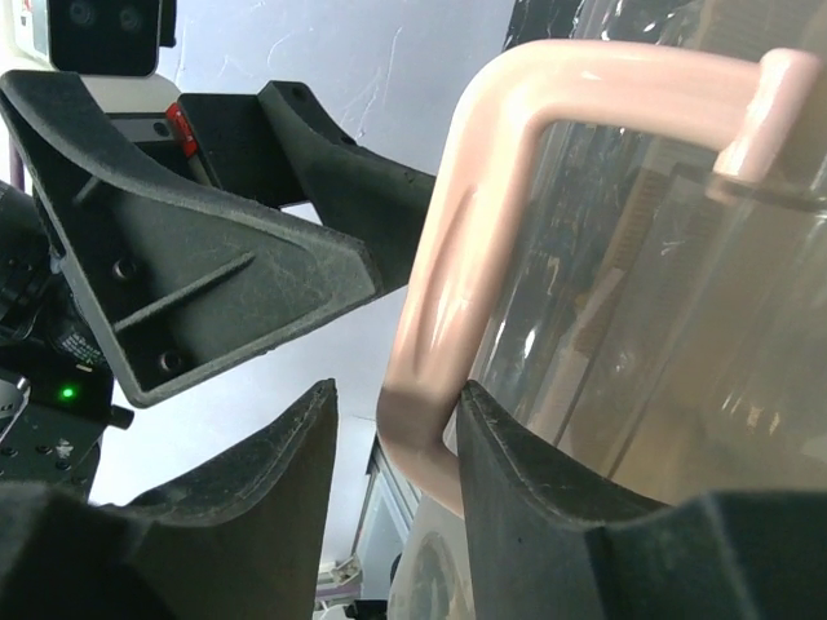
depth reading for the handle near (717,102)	10 cm
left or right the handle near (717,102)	right
